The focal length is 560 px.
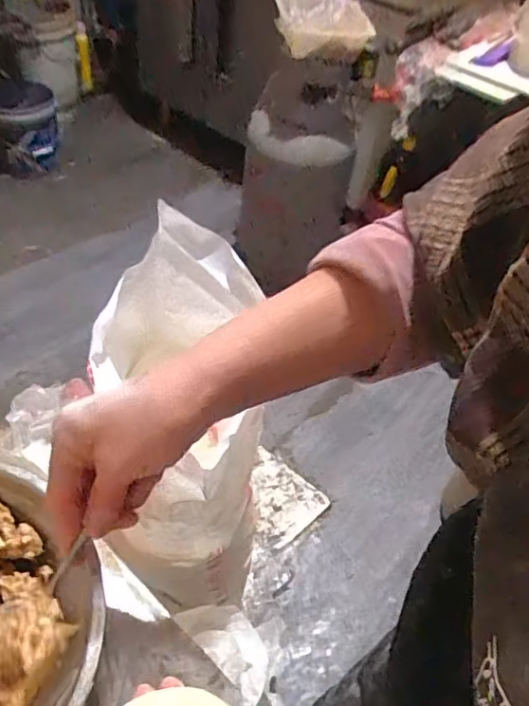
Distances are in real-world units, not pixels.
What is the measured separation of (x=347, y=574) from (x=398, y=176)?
1.125m

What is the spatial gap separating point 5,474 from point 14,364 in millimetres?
1349

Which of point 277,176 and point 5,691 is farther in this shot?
point 277,176

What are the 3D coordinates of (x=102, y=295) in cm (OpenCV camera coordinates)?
(-52.7, -18.3, 180.5)

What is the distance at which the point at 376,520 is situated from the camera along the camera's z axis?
4.258 ft

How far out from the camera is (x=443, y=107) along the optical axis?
157.4 cm

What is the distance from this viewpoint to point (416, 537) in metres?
1.288

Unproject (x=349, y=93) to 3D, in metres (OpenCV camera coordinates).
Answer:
(0.206, -0.638, 1.486)

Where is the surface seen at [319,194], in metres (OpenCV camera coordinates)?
(0.154, -0.447, 1.668)

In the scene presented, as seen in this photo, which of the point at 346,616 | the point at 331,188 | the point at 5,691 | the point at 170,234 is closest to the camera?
the point at 5,691

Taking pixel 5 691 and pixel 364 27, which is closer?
pixel 5 691

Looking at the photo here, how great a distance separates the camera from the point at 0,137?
1864mm

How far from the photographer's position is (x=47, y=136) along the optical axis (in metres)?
1.972

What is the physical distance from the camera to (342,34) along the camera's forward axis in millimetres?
1448

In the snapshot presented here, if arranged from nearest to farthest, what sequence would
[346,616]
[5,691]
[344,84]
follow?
[5,691]
[346,616]
[344,84]

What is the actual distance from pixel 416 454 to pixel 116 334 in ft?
2.792

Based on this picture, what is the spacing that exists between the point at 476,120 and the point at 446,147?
9.3cm

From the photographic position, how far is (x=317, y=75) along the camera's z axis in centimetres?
142.6

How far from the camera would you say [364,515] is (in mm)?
1301

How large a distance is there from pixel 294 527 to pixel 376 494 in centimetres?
22.6

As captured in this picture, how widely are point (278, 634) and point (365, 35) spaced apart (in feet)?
4.591

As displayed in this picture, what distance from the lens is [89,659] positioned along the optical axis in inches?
11.43
